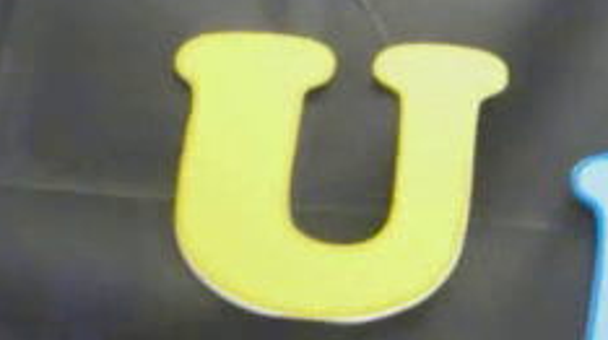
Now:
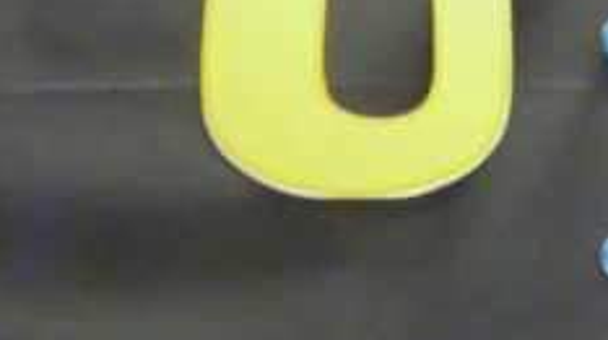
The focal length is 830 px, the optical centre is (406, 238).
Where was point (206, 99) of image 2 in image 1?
[180, 214]
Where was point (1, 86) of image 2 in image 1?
[4, 180]
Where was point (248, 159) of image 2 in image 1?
[211, 273]
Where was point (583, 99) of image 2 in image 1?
[547, 239]
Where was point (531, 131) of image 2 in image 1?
[491, 266]
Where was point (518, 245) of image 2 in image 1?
out of view
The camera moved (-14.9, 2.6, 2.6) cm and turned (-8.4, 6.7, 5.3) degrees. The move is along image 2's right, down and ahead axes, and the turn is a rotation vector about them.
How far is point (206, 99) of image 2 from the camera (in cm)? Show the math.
In image 1: (180, 214)
Lens distortion: too large to triangulate
Depth by eye ≈ 78.5 cm
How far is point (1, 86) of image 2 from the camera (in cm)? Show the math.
In image 1: (4, 180)
Lens distortion: too large to triangulate
Depth by eye ≈ 74.3 cm
